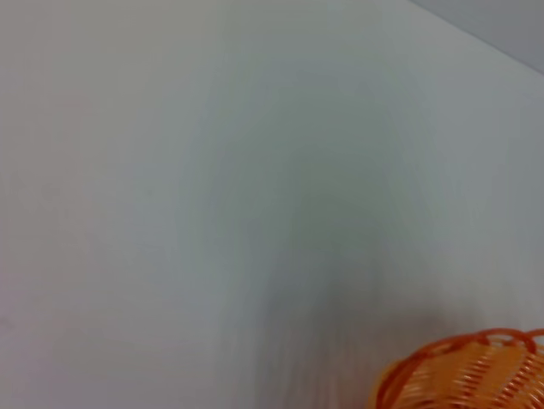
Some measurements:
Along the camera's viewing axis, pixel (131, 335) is 18cm out.
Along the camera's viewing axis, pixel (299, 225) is 24cm out.
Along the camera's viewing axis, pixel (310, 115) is 26cm out.
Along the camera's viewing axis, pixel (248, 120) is 24cm out.
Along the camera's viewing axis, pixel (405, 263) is 27cm out.
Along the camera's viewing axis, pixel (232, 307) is 21cm out.
